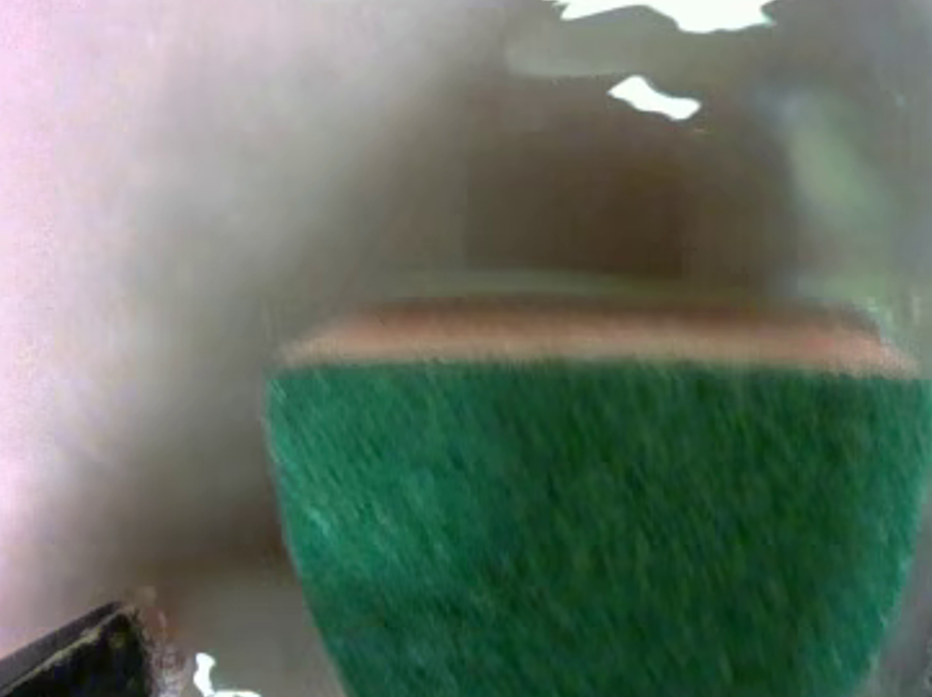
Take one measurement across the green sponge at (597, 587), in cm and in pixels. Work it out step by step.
True span ≈ 5.0 cm
Opposite edges: (305, 587), (899, 587)
Span in pixels = 899 - 305 = 594 px
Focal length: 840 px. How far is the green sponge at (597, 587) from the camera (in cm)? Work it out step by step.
Distance from the camera = focal length × true span / span in pixels = 840 × 5.0 / 594 = 7.1 cm
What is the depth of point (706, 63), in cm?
8.7
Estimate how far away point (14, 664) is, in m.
0.08
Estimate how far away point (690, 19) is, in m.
0.09
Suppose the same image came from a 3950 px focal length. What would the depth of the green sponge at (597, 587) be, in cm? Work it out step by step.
Distance from the camera = focal length × true span / span in pixels = 3950 × 5.0 / 594 = 33.2 cm
